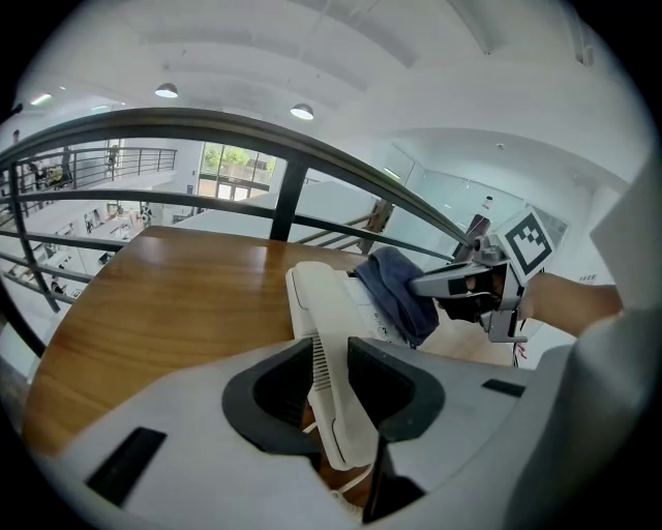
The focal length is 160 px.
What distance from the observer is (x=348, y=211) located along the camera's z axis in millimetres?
2495

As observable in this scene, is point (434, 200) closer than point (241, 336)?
No

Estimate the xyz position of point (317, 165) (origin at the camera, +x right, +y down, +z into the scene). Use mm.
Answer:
(-41, -282, 396)

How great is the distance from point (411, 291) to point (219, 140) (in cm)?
51.8

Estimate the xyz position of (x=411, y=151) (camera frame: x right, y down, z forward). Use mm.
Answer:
(2209, -3173, 3530)

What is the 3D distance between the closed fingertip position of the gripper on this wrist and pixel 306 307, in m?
0.051

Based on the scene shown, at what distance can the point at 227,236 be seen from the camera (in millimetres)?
339

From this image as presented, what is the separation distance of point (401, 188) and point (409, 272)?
45.9cm

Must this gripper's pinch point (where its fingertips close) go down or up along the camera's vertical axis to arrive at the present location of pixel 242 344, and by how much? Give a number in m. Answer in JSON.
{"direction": "down", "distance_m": 0.042}

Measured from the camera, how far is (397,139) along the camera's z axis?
3.194 metres

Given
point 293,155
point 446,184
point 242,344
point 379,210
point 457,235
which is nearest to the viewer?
point 242,344

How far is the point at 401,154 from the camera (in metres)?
3.793

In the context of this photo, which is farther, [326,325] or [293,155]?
[293,155]

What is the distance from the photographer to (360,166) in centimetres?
43.1

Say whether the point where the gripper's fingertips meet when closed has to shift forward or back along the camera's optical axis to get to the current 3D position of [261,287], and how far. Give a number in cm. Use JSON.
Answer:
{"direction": "forward", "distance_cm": 14.4}

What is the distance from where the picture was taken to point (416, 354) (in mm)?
77

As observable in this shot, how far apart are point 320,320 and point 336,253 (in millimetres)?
371

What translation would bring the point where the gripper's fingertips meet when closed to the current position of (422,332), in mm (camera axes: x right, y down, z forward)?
(113, 37, 73)

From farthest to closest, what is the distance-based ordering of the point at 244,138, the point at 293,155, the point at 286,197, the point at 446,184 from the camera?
the point at 446,184 > the point at 286,197 > the point at 293,155 > the point at 244,138

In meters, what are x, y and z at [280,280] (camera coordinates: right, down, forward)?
(-0.097, 0.028, 0.290)

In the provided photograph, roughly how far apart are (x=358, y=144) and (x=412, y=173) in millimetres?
1891

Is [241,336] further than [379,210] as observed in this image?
No

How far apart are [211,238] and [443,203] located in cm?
522.5

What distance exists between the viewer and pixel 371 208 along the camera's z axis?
268.7cm

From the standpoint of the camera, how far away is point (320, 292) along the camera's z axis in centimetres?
15.1

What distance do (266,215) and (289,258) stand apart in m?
0.190

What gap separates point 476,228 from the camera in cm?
124.5
